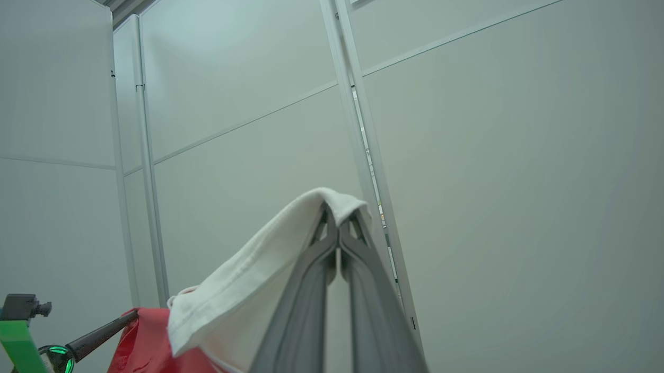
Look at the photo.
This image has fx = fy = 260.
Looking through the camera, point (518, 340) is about 61.0 centimetres away.
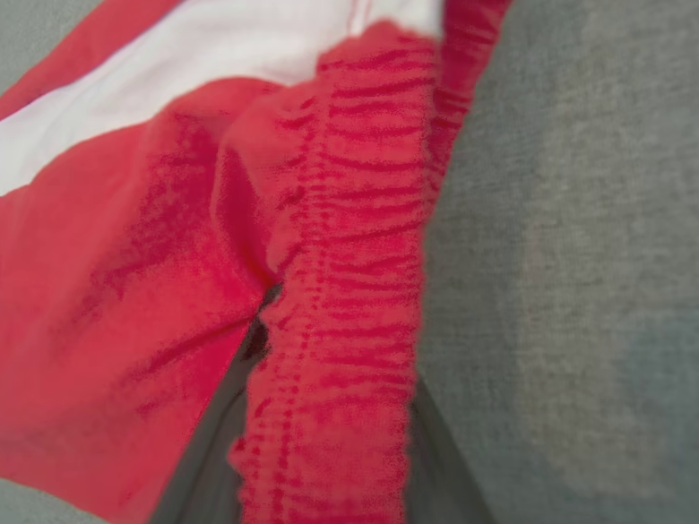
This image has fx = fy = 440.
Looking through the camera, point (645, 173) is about 7.7 centimetres away.
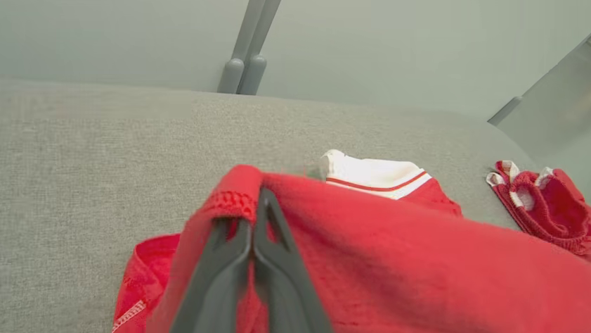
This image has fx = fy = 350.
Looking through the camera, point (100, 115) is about 29.7 centimetres away.
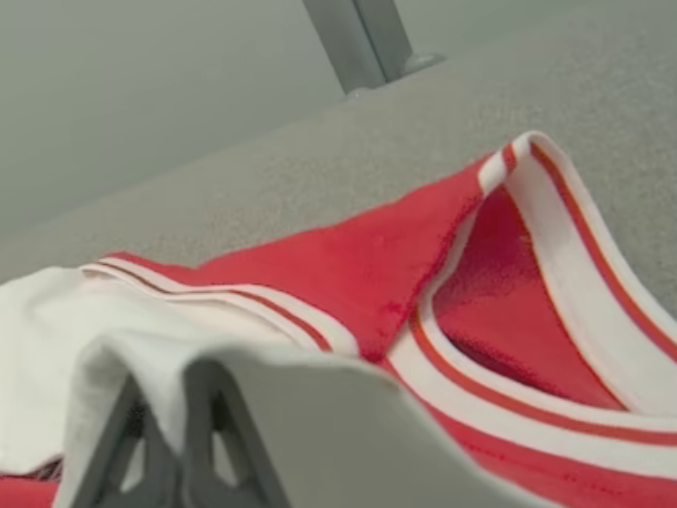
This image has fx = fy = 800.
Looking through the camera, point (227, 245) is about 35.2 centimetres away.
